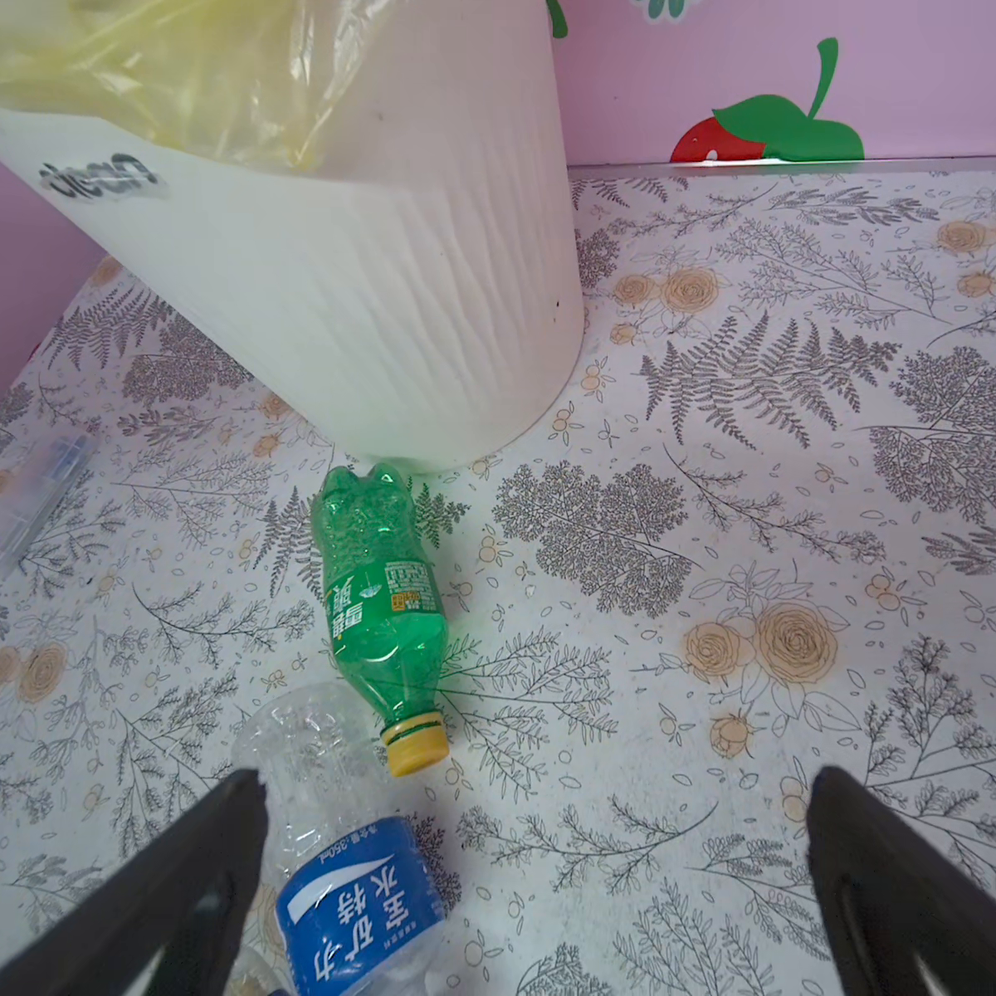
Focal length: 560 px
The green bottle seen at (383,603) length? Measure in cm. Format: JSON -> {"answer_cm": 16}
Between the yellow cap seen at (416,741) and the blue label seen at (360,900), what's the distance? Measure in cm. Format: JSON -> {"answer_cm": 6}
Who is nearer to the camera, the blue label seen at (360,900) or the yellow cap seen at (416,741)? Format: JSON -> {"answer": "blue label"}
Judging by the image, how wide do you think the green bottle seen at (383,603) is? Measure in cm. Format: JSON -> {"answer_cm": 6}
